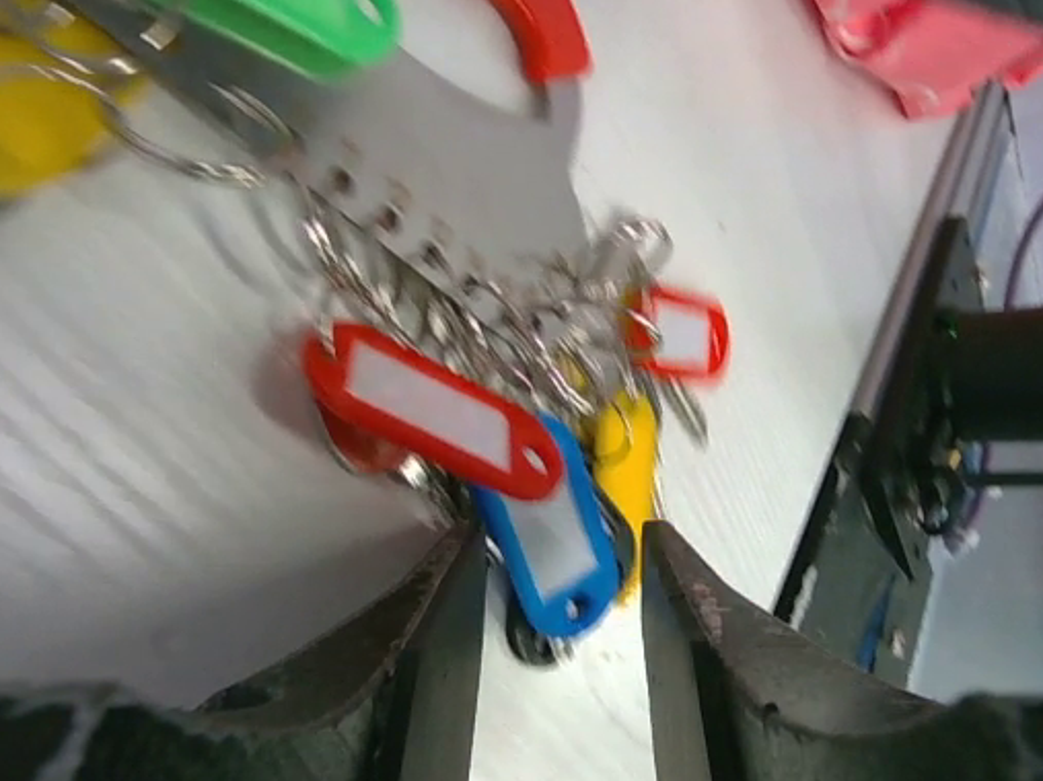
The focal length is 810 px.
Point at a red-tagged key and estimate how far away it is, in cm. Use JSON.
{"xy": [379, 385], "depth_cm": 12.4}
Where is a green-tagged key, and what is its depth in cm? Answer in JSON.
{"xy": [309, 5], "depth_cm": 11.2}
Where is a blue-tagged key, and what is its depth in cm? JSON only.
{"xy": [562, 564], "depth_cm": 15.9}
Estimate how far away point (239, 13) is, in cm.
10.8
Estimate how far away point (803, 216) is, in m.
0.283
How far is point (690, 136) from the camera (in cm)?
22.0
